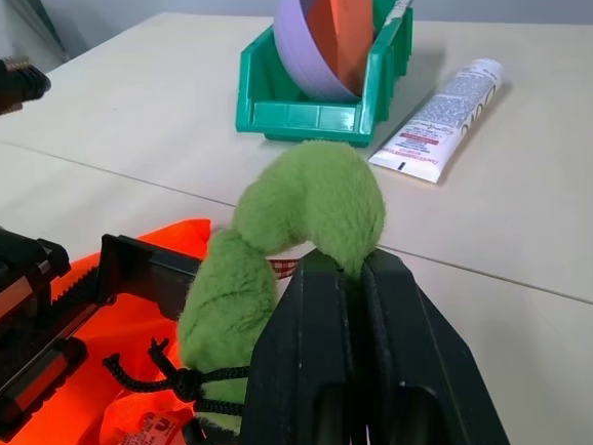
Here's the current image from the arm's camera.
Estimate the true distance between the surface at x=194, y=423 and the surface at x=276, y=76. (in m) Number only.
0.339
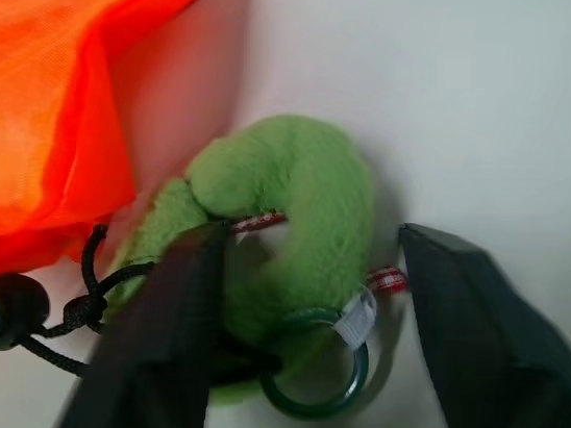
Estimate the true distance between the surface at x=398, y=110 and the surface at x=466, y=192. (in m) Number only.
0.030
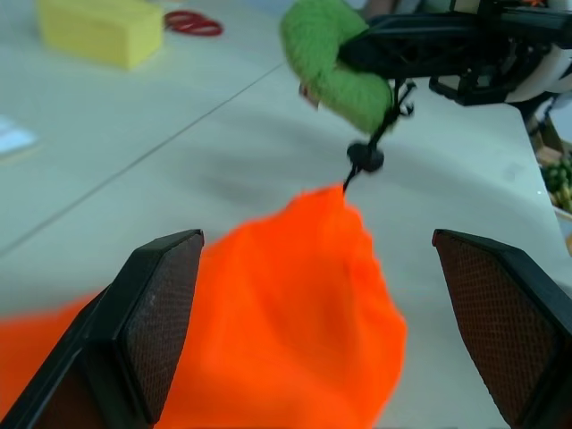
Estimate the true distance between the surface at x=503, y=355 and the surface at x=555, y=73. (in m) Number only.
0.186
